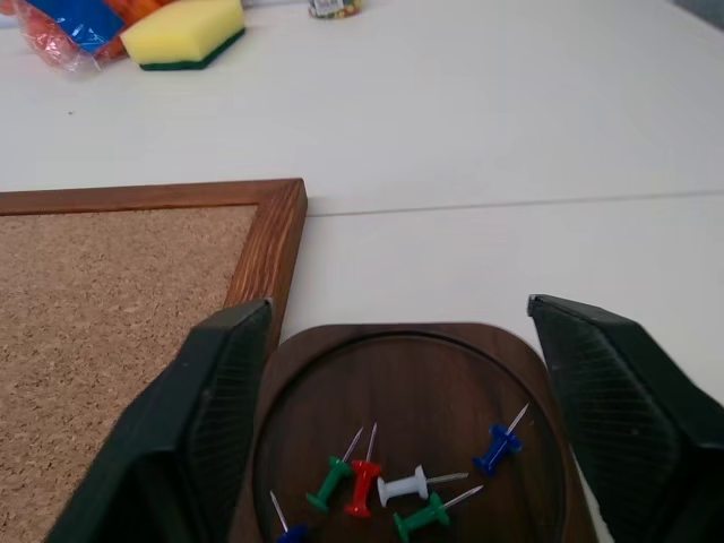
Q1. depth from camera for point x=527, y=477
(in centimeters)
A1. Roughly 11.9 centimeters from the viewpoint.

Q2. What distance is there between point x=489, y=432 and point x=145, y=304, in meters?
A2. The distance is about 0.128 meters.

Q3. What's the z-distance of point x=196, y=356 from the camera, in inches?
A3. It's 2.7 inches away.

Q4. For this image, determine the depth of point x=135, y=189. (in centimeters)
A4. 22.0 centimeters, roughly.

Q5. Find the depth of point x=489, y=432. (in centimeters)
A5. The depth is 12.9 centimeters.

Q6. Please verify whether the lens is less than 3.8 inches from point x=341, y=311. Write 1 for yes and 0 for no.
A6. 0

